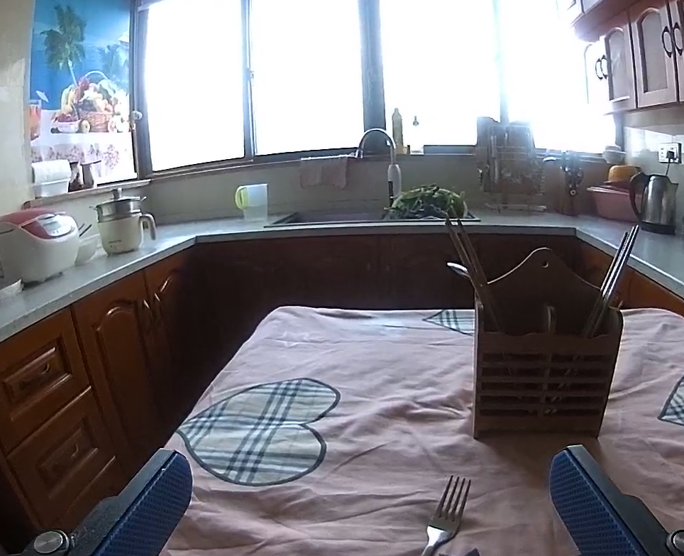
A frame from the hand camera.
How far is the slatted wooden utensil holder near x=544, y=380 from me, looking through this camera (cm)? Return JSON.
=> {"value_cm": 38.1}
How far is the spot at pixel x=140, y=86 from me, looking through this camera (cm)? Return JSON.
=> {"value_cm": 221.3}
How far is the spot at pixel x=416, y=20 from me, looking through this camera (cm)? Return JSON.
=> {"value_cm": 197.7}
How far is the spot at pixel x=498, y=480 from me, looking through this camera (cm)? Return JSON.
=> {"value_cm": 34.2}
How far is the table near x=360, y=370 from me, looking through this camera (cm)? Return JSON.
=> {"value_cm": 57.3}
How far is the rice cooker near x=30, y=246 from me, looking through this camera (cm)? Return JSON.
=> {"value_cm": 100.1}
